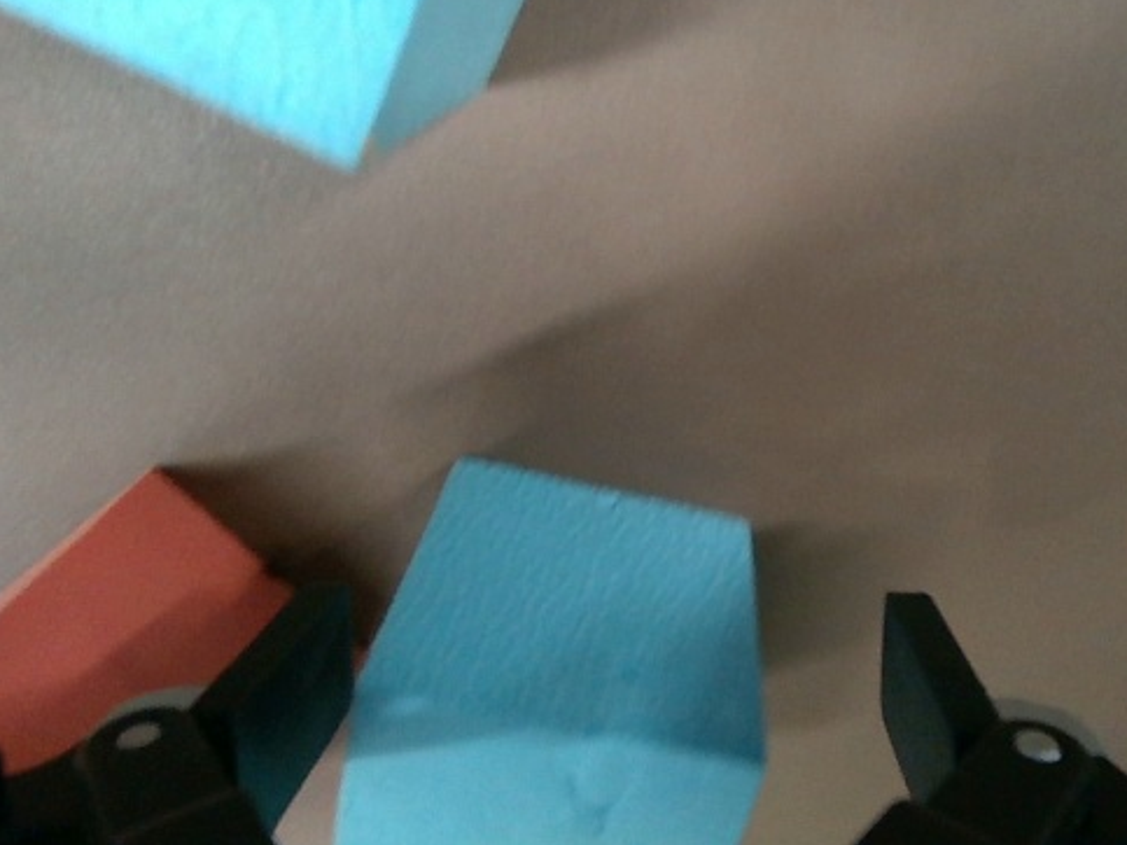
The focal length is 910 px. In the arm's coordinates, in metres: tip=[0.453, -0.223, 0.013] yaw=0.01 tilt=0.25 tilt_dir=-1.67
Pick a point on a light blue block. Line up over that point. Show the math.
Light blue block: pixel (563, 650)
Spot straight below the gripper: (617, 639)
Offset right in the picture ≈ -0.006 m
Offset up in the picture ≈ 0.017 m
Picture right, in the arm's axes = (cos(yaw), sin(yaw)) = (cos(0.01), sin(0.01)) = (1.000, 0.010)
Picture up, in the arm's axes = (-sin(yaw), cos(yaw)) = (-0.010, 1.000)
Move = offset right × picture right + offset up × picture up = -0.006 × (1.000, 0.010) + 0.017 × (-0.010, 1.000) = (-0.006, 0.017) m
Target = tip + move = (0.453, -0.223) + (-0.006, 0.017) = (0.447, -0.206) m
Length of the move = √((-0.006)² + 0.017²) = 0.018 m
Lined up before moving (within 0.02 m)? 0.018 < 0.02, so yes
